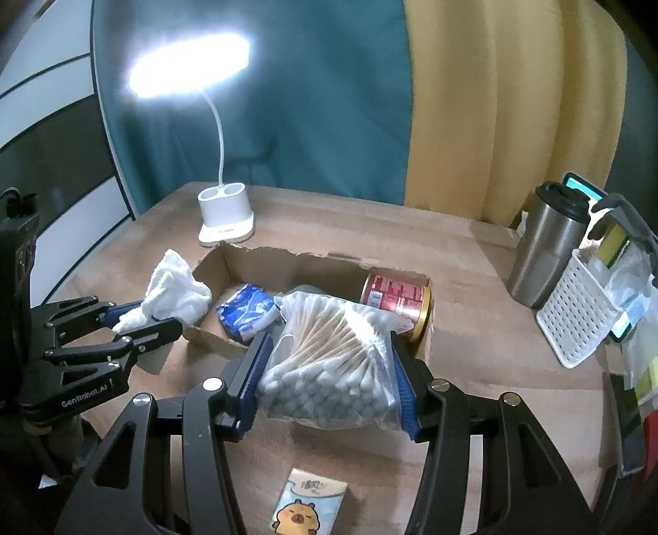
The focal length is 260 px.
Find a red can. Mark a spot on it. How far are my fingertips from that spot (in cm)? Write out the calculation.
Where the fingertips would meet: pixel (326, 341), depth ≈ 12.9 cm
Red can: pixel (407, 299), depth ≈ 21.7 cm
Ahead = object depth - fingertip depth = 21.7 - 12.9 = 8.8 cm
Right of the fingertips ≈ 7.3 cm
Down from the fingertips ≈ -1.2 cm
Total distance = sqrt(ahead^2 + right^2 + down^2) = sqrt(8.8^2 + 7.3^2 + (-1.2)^2) = 11.5 cm
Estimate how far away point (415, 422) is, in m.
0.07
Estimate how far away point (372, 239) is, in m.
0.41
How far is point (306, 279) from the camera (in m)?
0.29
